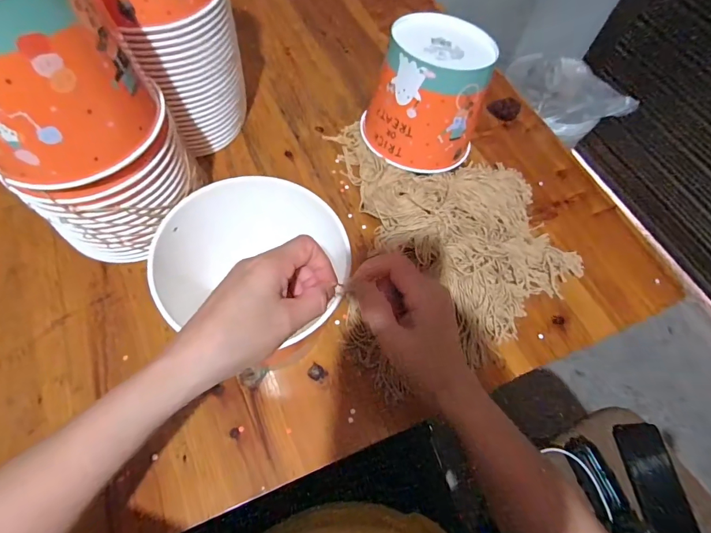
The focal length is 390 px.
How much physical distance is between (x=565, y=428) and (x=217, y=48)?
81.5 centimetres

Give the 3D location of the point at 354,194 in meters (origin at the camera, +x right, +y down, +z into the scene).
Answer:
(-0.001, -0.097, 0.531)

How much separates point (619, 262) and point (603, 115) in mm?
843

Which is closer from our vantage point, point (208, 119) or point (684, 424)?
point (208, 119)

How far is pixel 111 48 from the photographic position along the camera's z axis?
313mm

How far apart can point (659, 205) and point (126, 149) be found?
1559 millimetres

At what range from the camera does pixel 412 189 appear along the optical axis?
18.99 inches

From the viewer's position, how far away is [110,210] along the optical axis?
376 mm

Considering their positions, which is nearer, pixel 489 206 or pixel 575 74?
pixel 489 206

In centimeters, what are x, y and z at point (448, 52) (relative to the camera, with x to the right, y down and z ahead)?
(11.2, -25.7, 47.4)

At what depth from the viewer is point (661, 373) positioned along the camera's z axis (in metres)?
1.143

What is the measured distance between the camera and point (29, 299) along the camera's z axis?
1.407 feet

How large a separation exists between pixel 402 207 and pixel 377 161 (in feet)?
0.300

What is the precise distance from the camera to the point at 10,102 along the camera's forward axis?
0.275 metres

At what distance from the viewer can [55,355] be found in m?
0.405

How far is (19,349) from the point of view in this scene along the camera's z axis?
405mm

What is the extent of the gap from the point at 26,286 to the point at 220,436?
0.282 metres

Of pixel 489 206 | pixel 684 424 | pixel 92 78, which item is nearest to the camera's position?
pixel 92 78

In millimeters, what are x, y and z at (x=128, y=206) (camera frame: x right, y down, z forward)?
(-224, -59, 384)

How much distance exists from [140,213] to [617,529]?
80.9 cm

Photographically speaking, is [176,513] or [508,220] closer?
[176,513]

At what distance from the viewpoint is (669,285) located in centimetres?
51.2

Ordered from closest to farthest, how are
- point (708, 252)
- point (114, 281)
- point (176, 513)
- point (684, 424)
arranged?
1. point (176, 513)
2. point (114, 281)
3. point (684, 424)
4. point (708, 252)
